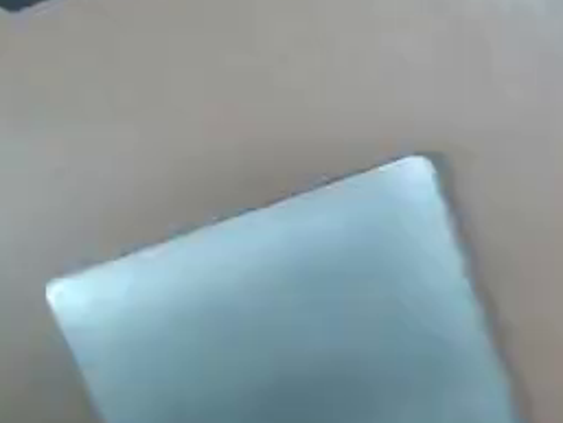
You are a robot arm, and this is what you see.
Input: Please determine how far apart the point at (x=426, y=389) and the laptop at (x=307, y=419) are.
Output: Roughly 6.8 cm.
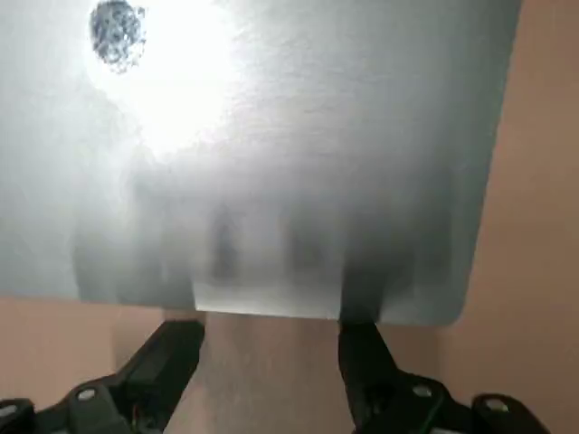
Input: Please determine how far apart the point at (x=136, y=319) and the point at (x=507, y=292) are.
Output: Roughly 15.9 cm.
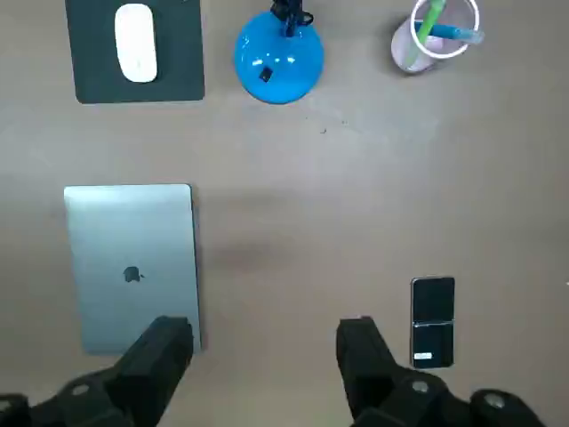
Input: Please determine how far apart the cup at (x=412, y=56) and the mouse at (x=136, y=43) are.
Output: Roughly 41.2 cm.
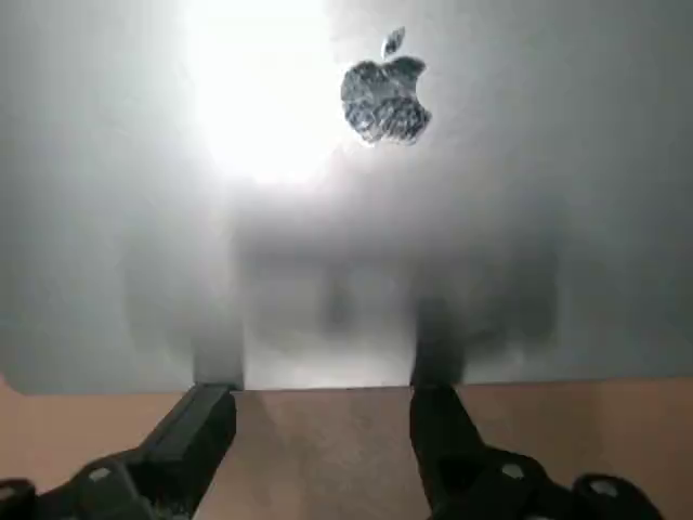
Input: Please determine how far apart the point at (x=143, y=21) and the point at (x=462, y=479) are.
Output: Roughly 16.1 cm.
